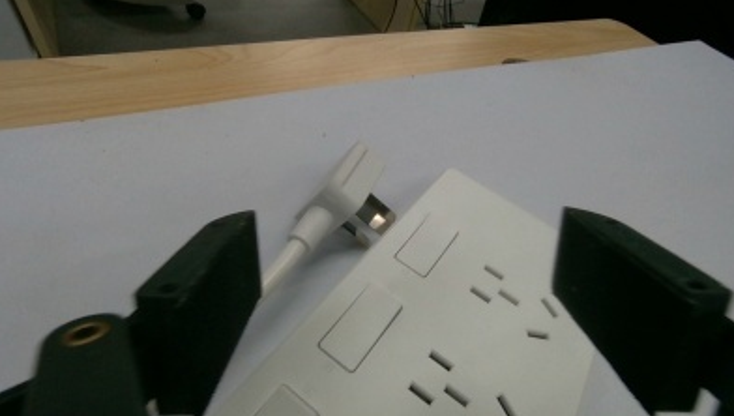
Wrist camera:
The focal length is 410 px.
Where in the image can you see the power strip? Answer: column 437, row 330
Where in the image can you see the white plug? Answer: column 349, row 195
In this picture, how far from the camera is pixel column 349, row 398 (centimeters)? Answer: 11.5cm
What's the z-distance of pixel column 88, row 19 from the camera (centimeters)? Answer: 140.4cm
